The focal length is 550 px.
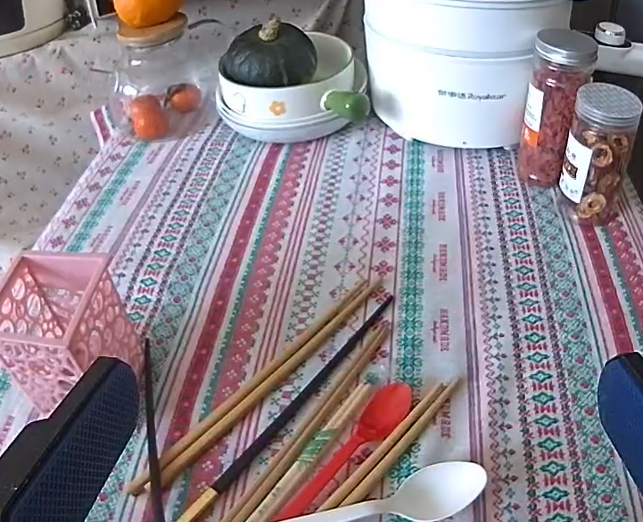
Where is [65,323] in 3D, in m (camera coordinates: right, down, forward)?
(-0.191, 0.050, 0.378)

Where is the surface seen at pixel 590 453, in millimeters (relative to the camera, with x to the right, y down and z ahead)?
(164, 125, 300)

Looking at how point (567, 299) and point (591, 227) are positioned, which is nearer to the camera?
point (567, 299)

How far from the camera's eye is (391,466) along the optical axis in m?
0.316

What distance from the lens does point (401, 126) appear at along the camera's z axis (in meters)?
0.552

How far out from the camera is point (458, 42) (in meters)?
0.448

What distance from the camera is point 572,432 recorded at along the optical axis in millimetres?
315

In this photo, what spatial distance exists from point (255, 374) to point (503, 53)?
1.129ft

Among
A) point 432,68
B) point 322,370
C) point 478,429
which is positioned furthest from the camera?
point 432,68

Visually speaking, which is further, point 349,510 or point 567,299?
point 567,299

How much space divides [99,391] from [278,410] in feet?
0.869

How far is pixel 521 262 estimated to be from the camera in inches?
16.97

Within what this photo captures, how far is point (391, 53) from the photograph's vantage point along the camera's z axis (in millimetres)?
501

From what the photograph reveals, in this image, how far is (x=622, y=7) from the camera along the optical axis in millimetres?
562

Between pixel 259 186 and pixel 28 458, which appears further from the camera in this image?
pixel 259 186

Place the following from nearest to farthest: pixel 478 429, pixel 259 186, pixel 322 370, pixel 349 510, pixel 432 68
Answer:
1. pixel 349 510
2. pixel 478 429
3. pixel 322 370
4. pixel 432 68
5. pixel 259 186

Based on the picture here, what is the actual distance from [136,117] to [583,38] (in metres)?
0.478

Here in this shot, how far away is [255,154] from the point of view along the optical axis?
57.1cm

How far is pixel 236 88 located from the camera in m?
0.536

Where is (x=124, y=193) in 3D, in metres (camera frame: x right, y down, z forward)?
(-0.202, -0.065, 0.535)

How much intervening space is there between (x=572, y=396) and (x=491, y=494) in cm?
9.2

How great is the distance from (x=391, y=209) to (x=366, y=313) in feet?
0.399

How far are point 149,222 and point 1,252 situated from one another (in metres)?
0.368
